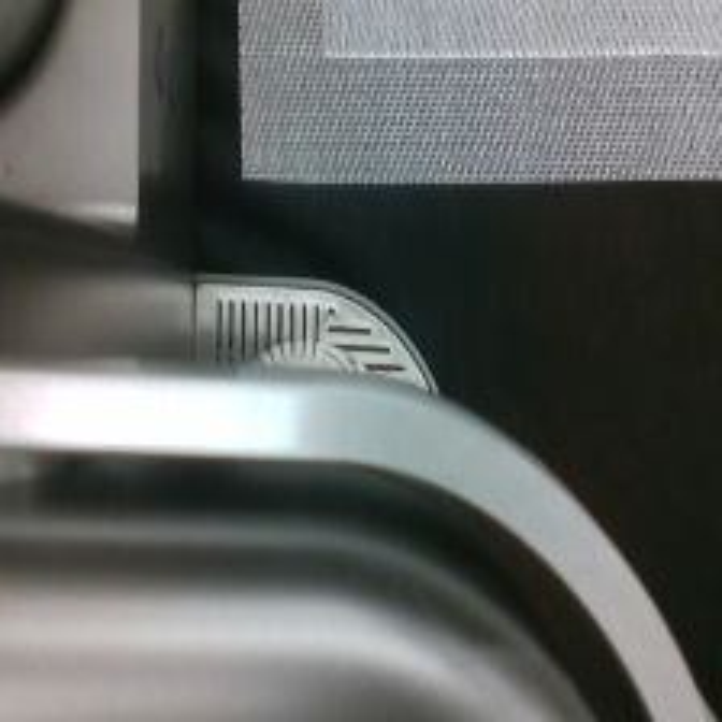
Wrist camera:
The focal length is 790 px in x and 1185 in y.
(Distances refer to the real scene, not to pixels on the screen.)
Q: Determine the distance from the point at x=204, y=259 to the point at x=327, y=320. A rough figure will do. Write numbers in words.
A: sixty-four millimetres
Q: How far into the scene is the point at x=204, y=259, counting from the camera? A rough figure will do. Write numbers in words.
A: three hundred eighty-three millimetres
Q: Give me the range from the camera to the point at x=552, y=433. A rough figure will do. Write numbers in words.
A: four hundred four millimetres
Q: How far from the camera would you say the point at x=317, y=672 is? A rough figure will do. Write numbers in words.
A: ninety-two millimetres
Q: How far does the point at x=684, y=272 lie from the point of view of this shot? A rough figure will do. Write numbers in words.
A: four hundred seven millimetres
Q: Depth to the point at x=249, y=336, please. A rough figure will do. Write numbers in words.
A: three hundred seventy millimetres
